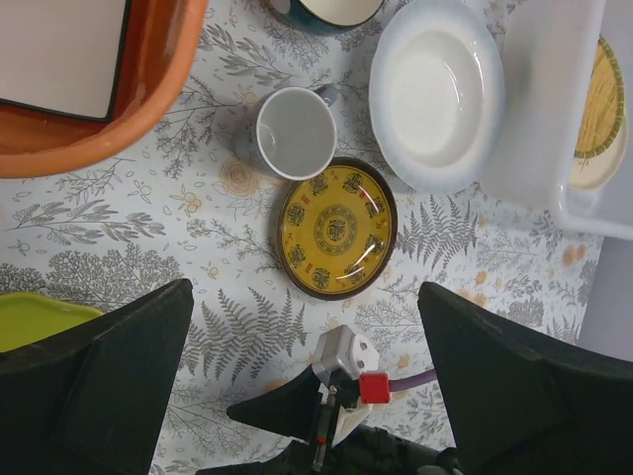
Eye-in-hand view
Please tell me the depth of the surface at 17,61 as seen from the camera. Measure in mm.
231 mm

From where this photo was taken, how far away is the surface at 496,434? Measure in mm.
90 mm

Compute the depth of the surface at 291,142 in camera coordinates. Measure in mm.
336 mm

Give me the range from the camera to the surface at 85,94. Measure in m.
0.250 m

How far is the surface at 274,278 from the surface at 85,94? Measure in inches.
8.9 in

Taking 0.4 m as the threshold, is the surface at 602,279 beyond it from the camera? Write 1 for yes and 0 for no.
1

